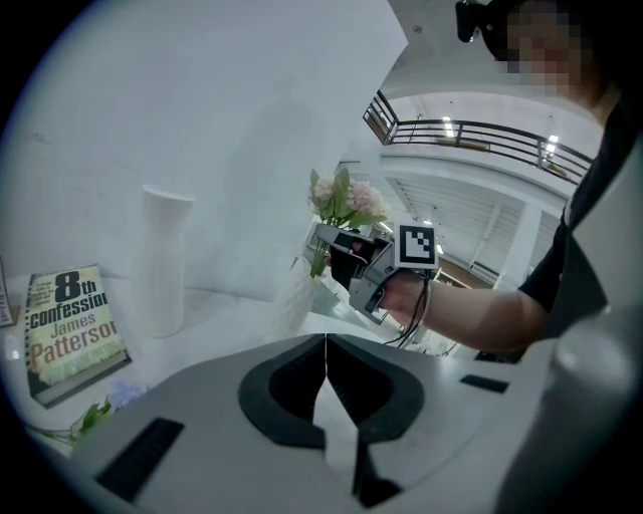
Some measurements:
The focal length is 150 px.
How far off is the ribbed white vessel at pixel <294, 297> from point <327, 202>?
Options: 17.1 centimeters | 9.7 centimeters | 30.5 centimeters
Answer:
17.1 centimeters
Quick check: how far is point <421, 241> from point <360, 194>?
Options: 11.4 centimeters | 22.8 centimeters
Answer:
11.4 centimeters
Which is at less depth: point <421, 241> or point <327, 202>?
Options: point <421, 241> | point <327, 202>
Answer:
point <421, 241>
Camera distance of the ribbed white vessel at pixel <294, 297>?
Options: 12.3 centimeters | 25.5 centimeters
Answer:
25.5 centimeters
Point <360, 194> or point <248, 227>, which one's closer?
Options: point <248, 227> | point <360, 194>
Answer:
point <360, 194>
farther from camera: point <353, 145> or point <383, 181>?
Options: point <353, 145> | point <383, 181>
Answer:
point <383, 181>
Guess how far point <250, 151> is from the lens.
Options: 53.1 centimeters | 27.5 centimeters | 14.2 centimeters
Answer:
27.5 centimeters
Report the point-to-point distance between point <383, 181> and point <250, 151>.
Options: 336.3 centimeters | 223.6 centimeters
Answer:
336.3 centimeters
